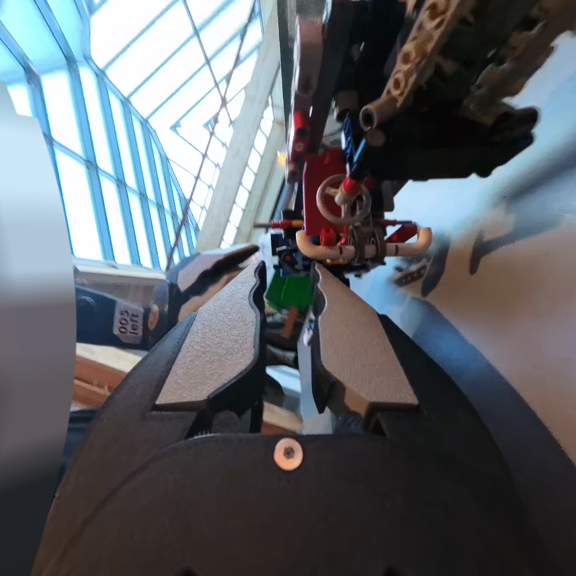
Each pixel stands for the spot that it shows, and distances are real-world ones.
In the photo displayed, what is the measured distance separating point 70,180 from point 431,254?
5627 mm

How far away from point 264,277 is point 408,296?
0.339 ft

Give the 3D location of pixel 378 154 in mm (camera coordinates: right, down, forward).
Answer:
(31, -46, 83)

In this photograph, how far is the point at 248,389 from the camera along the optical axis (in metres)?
0.07

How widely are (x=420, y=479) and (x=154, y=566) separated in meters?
0.05

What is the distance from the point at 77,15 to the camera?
13.291ft

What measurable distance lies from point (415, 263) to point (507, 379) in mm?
107

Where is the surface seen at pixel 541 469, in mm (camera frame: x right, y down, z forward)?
(66, 47, 63)

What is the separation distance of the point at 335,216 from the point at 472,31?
0.07 metres

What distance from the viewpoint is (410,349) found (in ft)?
0.26

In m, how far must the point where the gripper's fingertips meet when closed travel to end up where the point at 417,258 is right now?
0.10

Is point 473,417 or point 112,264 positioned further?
point 112,264

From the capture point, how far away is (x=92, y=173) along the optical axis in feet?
14.57

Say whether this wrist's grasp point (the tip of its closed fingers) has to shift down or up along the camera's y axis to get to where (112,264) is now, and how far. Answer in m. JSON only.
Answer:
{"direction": "up", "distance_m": 0.351}

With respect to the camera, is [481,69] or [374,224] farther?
[374,224]

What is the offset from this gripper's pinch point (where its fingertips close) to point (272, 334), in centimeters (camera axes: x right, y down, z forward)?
(-8.8, 28.1, 123.3)

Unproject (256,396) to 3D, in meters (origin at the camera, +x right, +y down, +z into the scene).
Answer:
(-0.010, 0.033, 0.074)

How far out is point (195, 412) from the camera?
6.1 cm

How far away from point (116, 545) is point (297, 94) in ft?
0.42

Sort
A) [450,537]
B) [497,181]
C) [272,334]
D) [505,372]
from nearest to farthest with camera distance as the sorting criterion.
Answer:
[450,537]
[505,372]
[497,181]
[272,334]

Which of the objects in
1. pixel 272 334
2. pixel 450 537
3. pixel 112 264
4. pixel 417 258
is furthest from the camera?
pixel 112 264

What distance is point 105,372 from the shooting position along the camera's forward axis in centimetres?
100.9

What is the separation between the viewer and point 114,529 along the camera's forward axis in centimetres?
4.0

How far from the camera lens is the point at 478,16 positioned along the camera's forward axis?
0.198 ft

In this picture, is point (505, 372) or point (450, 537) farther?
point (505, 372)

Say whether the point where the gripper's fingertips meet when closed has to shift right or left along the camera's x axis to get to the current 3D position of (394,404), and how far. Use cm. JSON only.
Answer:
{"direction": "right", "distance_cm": 2.8}

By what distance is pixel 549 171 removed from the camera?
0.09 metres
